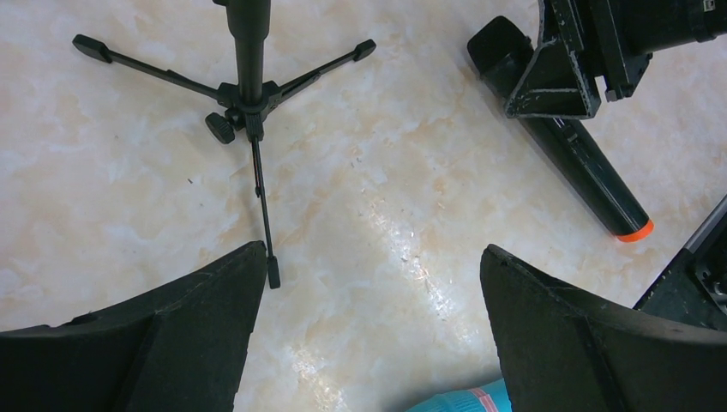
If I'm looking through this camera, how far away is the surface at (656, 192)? 39.4 cm
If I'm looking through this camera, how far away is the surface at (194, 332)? 9.2 cm
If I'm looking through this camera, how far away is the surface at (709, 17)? 20.5 cm
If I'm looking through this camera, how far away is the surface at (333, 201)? 29.0 cm
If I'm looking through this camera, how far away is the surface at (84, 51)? 25.3 cm
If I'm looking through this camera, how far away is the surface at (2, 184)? 23.0 cm
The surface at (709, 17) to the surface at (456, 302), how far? 24.0 cm
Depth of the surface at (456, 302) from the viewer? 30.4 cm
